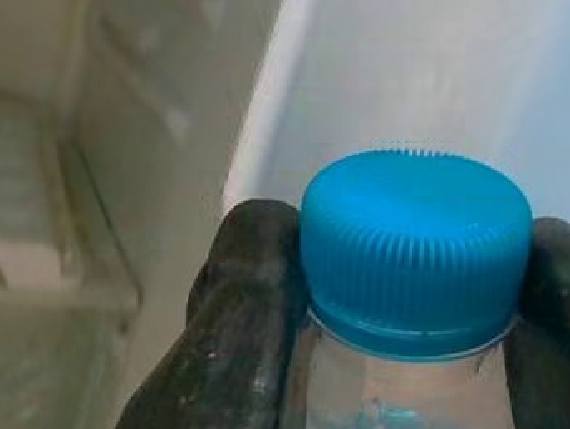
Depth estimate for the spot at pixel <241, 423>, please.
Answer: 5.9 cm or so.
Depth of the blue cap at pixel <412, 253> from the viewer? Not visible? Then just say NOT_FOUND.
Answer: It's 7.5 cm away.
